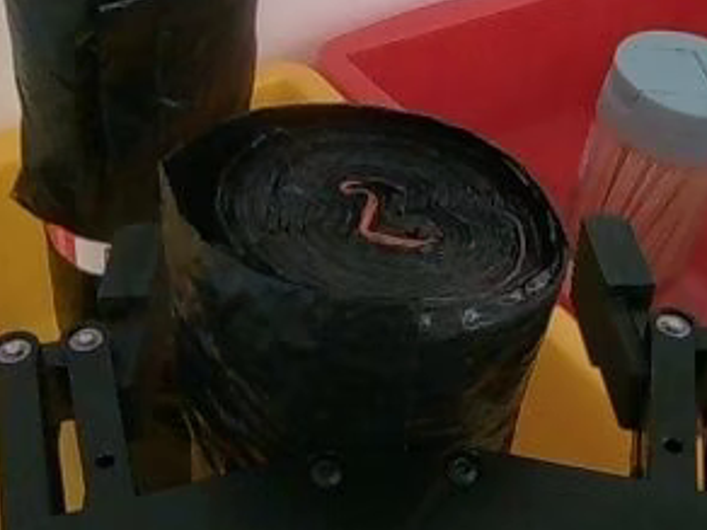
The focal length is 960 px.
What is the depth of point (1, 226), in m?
0.280
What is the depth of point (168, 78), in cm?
17.9
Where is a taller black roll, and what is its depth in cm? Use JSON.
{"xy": [122, 25], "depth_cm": 16.9}
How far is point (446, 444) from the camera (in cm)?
12.5
